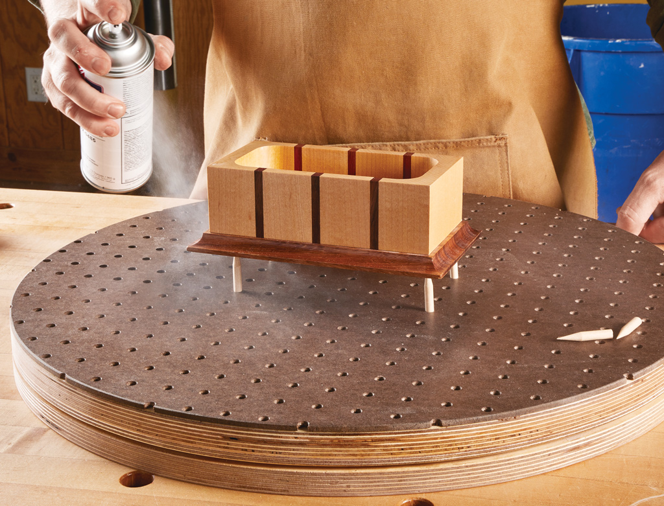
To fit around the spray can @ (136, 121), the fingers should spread 71 mm.
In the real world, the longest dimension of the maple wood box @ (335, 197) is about 218 mm.
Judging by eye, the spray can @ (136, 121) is 1137 mm from the camera.
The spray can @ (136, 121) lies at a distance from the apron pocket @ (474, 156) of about 403 mm.
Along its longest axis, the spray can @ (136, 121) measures 169 mm.
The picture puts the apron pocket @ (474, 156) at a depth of 1312 mm.
